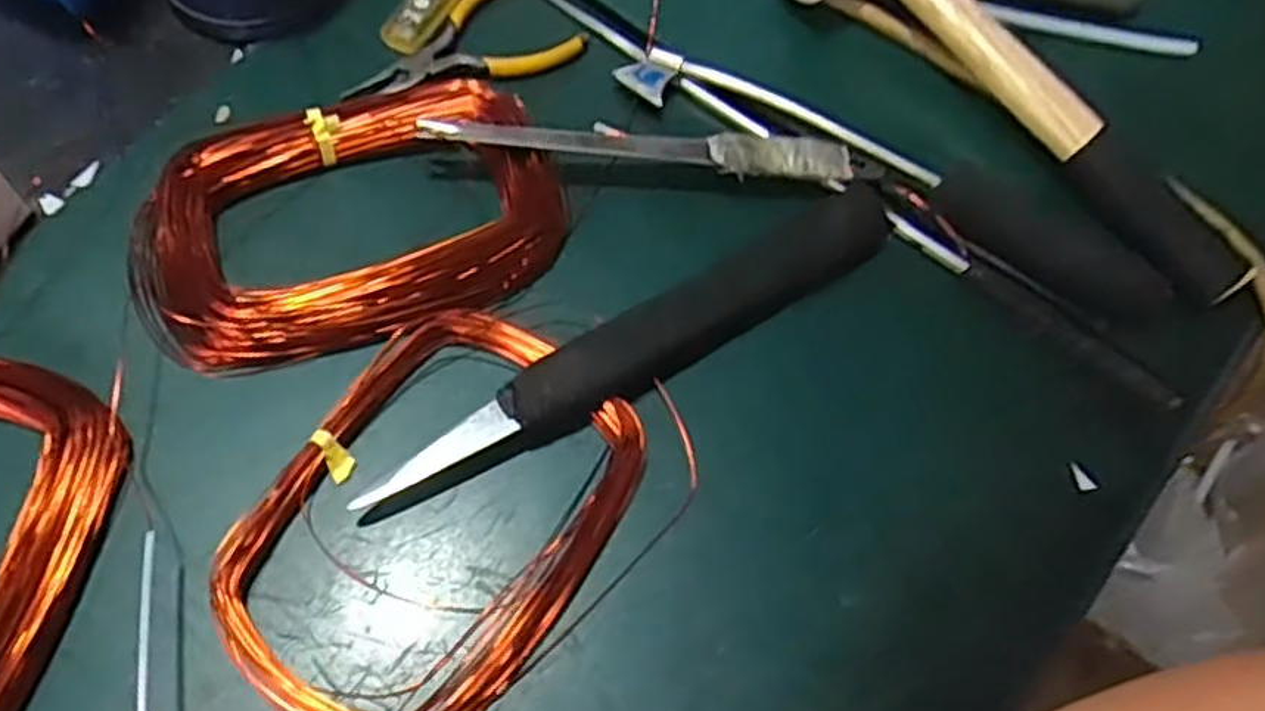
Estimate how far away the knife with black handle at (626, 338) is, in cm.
37.6
